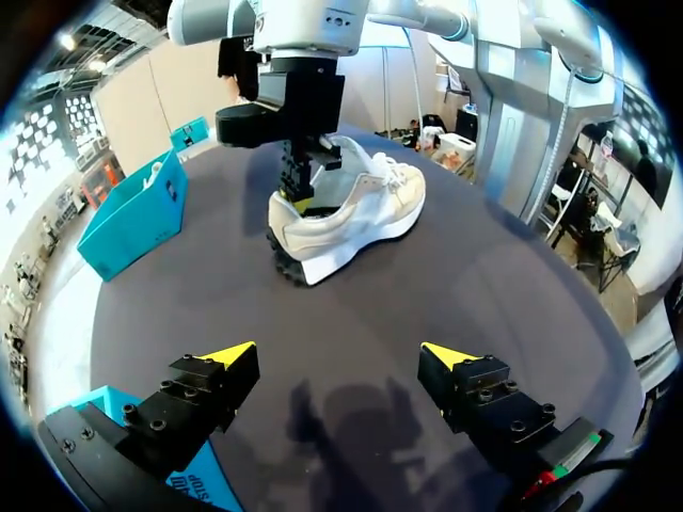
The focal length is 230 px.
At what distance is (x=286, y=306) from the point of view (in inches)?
11.43

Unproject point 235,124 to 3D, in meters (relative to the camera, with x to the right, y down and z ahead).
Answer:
(-0.083, -0.109, 0.142)

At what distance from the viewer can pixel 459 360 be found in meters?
0.077

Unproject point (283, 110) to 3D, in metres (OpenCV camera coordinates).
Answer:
(-0.046, -0.123, 0.151)

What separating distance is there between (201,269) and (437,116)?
2916mm

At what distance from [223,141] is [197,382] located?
0.576ft

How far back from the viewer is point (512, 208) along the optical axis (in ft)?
2.045

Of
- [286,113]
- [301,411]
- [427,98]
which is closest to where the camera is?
[286,113]

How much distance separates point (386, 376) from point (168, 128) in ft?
8.627

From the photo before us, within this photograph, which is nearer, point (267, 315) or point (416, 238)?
point (267, 315)

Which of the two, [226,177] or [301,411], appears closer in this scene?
[301,411]

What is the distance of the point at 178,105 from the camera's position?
136.6cm

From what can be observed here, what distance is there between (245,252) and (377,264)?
0.718ft

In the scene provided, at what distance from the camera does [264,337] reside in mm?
262

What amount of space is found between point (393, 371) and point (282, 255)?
20.5cm

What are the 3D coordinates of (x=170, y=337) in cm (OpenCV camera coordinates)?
(-26.3, 11.9, 26.3)

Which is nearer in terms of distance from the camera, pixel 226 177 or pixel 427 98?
pixel 226 177

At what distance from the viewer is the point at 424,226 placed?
1.195ft

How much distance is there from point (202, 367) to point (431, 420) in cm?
22.6

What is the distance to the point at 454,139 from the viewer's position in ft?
6.351

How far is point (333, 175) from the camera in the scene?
0.292 m

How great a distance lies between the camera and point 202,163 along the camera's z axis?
0.725m

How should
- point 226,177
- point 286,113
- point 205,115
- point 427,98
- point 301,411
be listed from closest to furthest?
1. point 286,113
2. point 301,411
3. point 226,177
4. point 205,115
5. point 427,98
